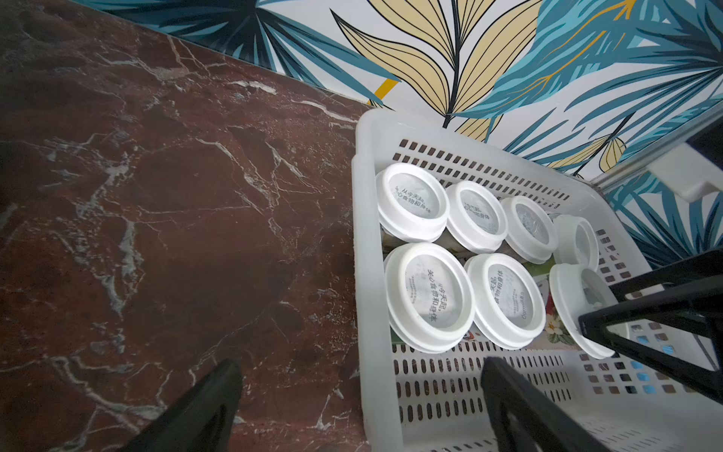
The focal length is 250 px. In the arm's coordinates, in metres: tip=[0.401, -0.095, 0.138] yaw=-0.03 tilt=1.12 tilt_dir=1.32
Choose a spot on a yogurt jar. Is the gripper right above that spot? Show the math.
Yogurt jar: at (430, 298)
Going straight down, the gripper lands at: (291, 389)
Offset right in the picture ≈ 0.075 m
Offset up in the picture ≈ 0.050 m
Picture right, in the arm's axes = (cos(yaw), sin(yaw)) = (cos(-0.03), sin(-0.03)) = (1.000, -0.030)
Picture up, in the arm's axes = (-sin(yaw), cos(yaw)) = (0.030, 1.000)
Move = offset right × picture right + offset up × picture up = 0.075 × (1.000, -0.030) + 0.050 × (0.030, 1.000) = (0.076, 0.048) m
Target = tip + move = (0.401, -0.095) + (0.076, 0.048) = (0.477, -0.047) m
Length of the move = √(0.076² + 0.048²) = 0.090 m
Lined up (within 0.02 m)? 0.090 ≥ 0.02, so no
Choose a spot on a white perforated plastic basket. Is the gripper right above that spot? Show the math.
White perforated plastic basket: at (423, 400)
Going straight down, the gripper lands at: (291, 389)
Offset right in the picture ≈ 0.110 m
Offset up in the picture ≈ -0.005 m
Picture right, in the arm's axes = (cos(yaw), sin(yaw)) = (cos(-0.03), sin(-0.03)) = (1.000, -0.030)
Picture up, in the arm's axes = (-sin(yaw), cos(yaw)) = (0.030, 1.000)
Move = offset right × picture right + offset up × picture up = 0.110 × (1.000, -0.030) + (-0.005) × (0.030, 1.000) = (0.110, -0.008) m
Target = tip + move = (0.401, -0.095) + (0.110, -0.008) = (0.511, -0.103) m
Length of the move = √(0.110² + (-0.008)²) = 0.110 m
Lined up (within 0.02 m)? 0.110 ≥ 0.02, so no
